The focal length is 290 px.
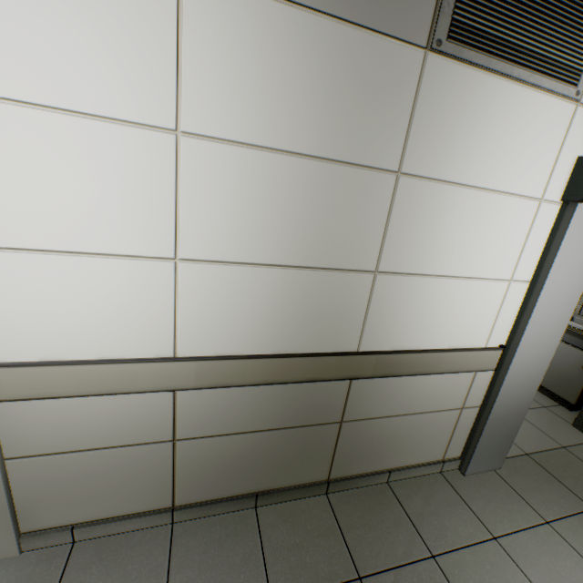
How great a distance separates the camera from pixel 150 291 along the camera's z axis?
128cm

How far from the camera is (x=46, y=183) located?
1058 millimetres

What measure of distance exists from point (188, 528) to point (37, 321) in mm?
1453

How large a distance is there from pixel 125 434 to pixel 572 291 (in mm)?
2857

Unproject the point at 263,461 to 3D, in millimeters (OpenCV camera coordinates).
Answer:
(-172, 1053, 1807)

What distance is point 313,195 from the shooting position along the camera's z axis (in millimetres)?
1340

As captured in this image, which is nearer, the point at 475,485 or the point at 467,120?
the point at 467,120

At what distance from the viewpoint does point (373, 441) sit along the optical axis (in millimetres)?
2029

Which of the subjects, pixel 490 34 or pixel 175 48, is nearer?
pixel 175 48

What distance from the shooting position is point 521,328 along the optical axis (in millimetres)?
1965

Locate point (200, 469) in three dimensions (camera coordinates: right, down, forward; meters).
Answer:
(-0.53, 1.03, 1.69)

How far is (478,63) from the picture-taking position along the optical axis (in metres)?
1.33

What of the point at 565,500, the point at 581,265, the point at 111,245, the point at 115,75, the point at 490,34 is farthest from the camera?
the point at 565,500

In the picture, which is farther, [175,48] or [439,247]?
[439,247]

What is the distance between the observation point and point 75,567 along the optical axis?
58.8 inches

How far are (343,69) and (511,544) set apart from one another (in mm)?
2906

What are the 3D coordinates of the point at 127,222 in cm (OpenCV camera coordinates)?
(-66, -28, 117)

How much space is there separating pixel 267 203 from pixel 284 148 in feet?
0.79

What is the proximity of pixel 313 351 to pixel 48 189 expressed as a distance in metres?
1.36

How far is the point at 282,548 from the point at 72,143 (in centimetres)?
225

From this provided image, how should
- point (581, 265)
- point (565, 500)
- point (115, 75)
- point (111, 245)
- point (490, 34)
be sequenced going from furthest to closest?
point (565, 500) > point (581, 265) > point (490, 34) > point (111, 245) > point (115, 75)

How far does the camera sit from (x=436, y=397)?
6.75 feet

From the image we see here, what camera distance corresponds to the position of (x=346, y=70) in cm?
120
